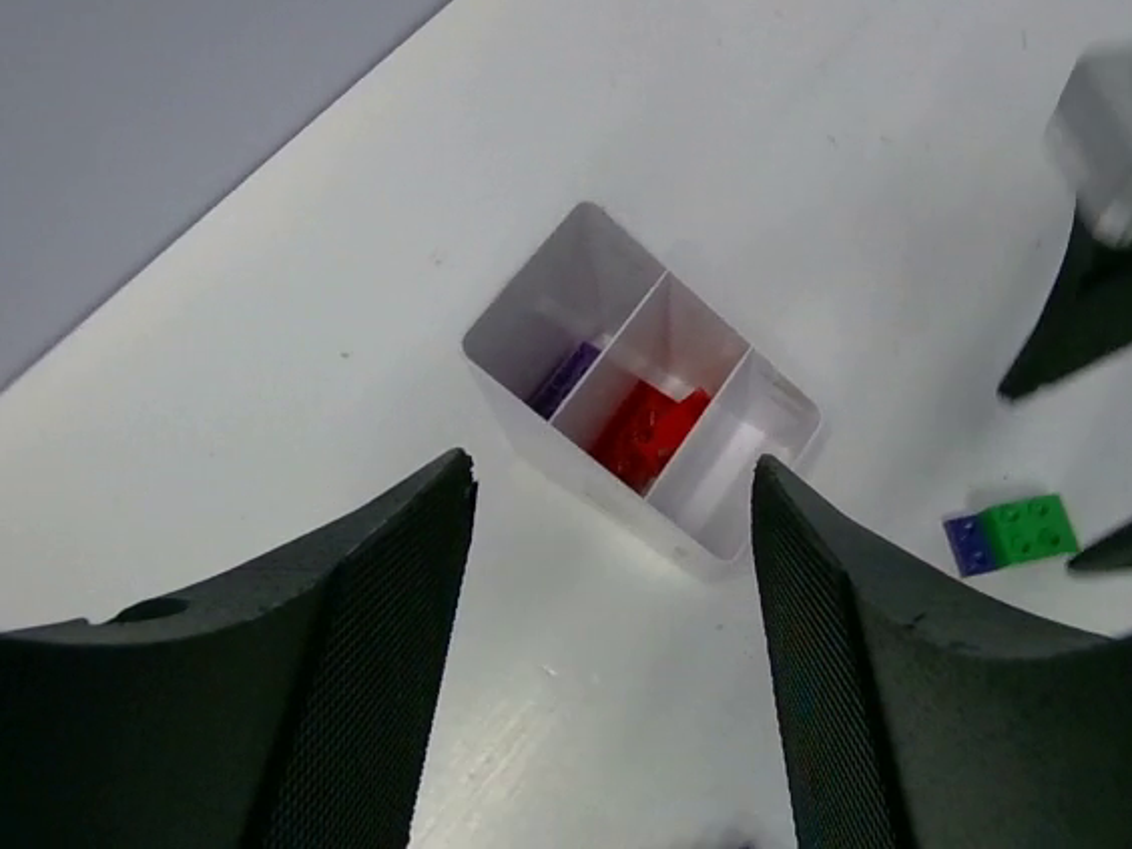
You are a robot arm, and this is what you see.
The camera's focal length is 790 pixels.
1. Toward the white three-compartment tray at (595, 288): must the green brick at (1028, 528) shift left or right in the frame?
left
2. In the robot's view, is the green brick at (1028, 528) wider than 0.67 inches?
yes
3. To put the white three-compartment tray at (595, 288) at the green brick at (1028, 528), which way in the frame must it move? Answer with up or down.
down
